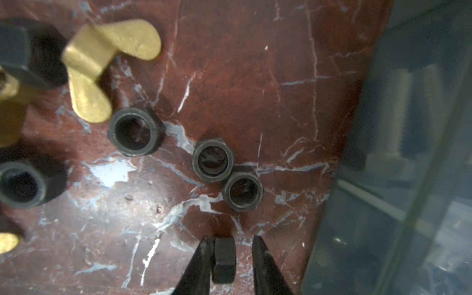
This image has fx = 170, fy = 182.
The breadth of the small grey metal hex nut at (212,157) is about 2.1 centimeters.
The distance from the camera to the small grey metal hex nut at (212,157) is 9.2 centimeters.
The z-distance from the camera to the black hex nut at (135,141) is 8.2 centimeters.
